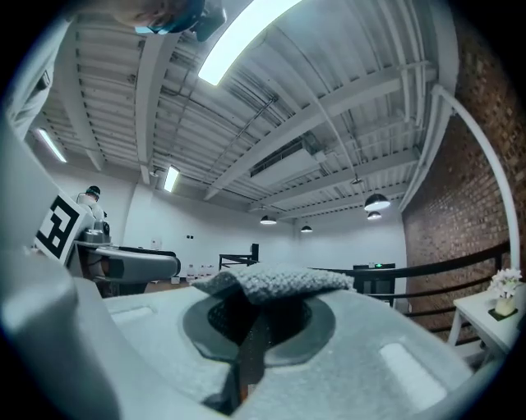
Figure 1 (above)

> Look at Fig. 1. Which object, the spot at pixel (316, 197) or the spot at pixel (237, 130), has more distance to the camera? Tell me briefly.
The spot at pixel (316, 197), it's more distant.
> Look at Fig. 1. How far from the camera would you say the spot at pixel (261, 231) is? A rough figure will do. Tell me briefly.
The spot at pixel (261, 231) sits about 5.7 metres away.
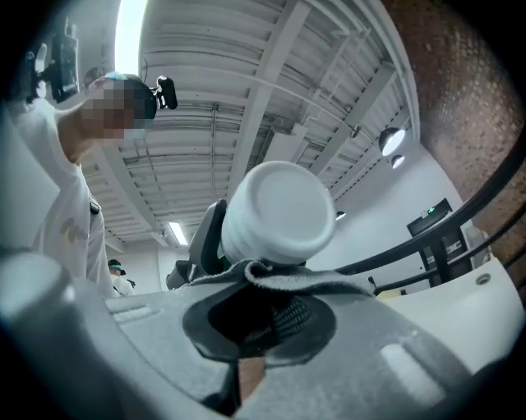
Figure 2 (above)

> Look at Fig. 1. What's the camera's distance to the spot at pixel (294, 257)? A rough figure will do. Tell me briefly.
It's about 6.8 metres away.
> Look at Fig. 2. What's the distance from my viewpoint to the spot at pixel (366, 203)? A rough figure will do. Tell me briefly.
The depth is 4.5 metres.
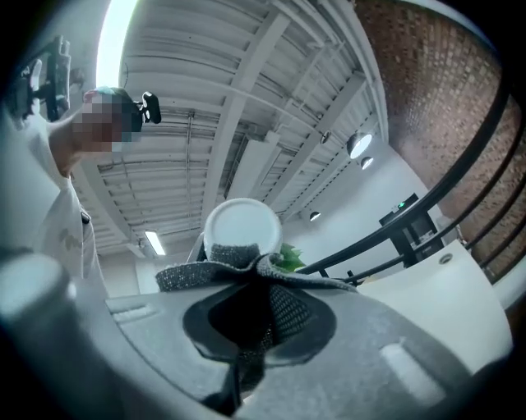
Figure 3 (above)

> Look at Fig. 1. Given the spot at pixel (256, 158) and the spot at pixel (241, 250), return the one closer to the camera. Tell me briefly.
Closer: the spot at pixel (256, 158)
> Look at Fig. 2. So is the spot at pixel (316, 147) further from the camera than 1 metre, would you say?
Yes.
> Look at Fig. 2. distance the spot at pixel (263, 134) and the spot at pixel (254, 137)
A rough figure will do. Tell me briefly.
Just about 0.4 metres.
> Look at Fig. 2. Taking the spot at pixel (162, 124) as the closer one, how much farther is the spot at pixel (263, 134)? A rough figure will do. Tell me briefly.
The spot at pixel (263, 134) is farther by 0.7 metres.
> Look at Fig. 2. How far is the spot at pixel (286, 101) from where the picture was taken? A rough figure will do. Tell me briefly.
Somewhere near 1.5 metres.
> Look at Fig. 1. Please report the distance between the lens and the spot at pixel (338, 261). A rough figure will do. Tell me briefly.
Around 5.2 metres.
